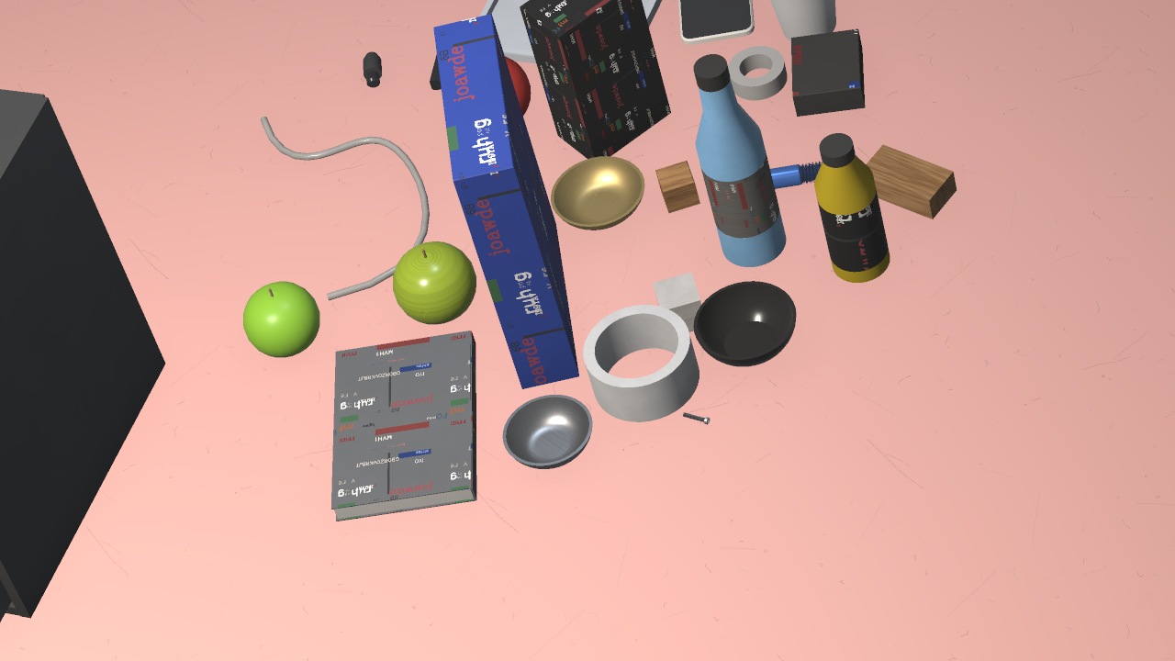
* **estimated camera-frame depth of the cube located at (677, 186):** 3.36 m.
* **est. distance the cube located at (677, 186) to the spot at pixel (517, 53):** 0.28 m.
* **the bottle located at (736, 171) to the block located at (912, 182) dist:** 0.19 m.
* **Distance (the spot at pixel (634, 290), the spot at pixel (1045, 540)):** 0.49 m.
